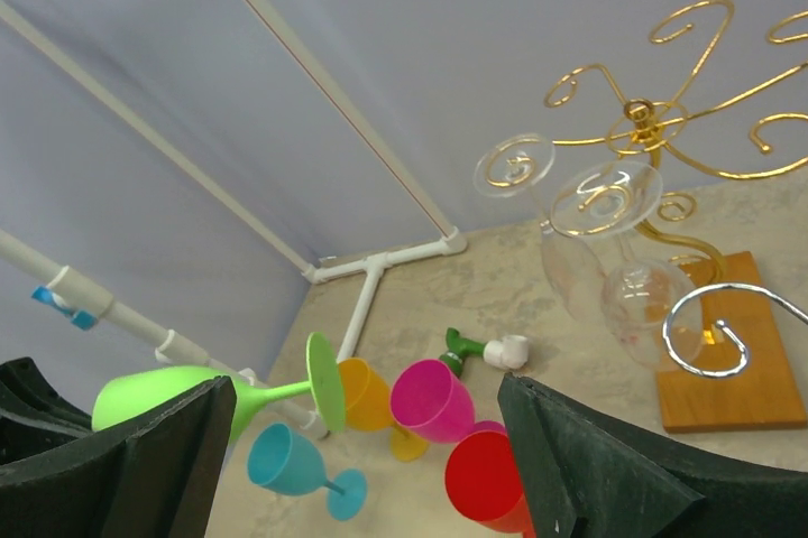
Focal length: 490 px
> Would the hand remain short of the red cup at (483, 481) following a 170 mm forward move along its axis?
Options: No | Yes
No
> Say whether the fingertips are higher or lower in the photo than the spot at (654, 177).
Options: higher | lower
lower
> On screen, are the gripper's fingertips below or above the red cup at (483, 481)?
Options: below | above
above
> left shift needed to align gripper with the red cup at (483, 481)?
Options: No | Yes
No
